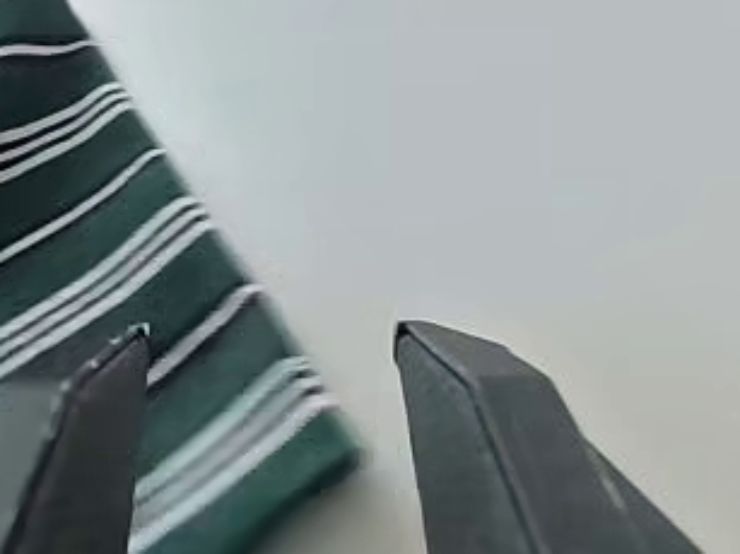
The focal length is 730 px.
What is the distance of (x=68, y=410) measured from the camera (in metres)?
0.066

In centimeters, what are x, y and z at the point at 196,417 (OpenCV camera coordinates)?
(-2.8, 2.3, 11.5)

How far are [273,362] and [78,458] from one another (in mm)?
55

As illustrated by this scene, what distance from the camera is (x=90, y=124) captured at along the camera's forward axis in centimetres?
14.9

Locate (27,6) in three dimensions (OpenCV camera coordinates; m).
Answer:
(-0.075, -0.060, 0.157)

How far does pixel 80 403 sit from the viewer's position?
0.067 meters

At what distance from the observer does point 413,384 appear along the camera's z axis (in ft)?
0.320

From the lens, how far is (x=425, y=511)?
0.278 ft

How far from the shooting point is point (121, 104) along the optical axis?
152 mm

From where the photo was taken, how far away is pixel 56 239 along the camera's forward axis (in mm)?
136

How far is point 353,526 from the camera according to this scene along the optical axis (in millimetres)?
104

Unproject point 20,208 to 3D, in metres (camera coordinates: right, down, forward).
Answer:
(-0.068, -0.014, 0.137)

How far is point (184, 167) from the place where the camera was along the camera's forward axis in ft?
0.475

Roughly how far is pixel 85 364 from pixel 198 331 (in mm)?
48

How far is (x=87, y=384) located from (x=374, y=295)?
0.059 metres

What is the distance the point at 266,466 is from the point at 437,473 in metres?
0.038
